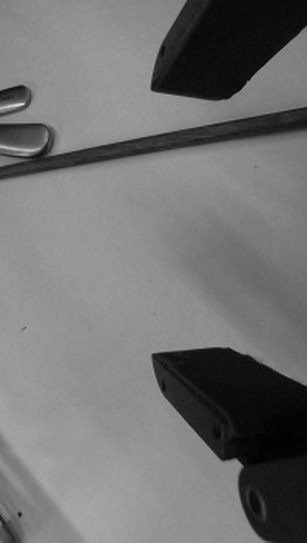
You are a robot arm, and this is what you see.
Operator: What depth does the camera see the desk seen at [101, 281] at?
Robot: 0.158 m
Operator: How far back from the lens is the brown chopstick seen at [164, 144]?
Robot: 0.149 m
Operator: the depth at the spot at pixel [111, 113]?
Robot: 0.159 m
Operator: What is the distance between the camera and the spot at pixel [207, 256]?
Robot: 0.146 m
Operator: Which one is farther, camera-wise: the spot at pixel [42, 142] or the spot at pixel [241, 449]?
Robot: the spot at pixel [42, 142]
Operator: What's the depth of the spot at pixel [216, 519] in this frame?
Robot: 0.143 m
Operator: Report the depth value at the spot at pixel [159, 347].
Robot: 0.151 m
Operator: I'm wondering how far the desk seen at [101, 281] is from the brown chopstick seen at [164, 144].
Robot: 0.070 m
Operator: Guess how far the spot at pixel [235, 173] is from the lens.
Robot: 0.144 m
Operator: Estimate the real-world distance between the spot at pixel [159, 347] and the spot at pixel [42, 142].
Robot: 0.115 m
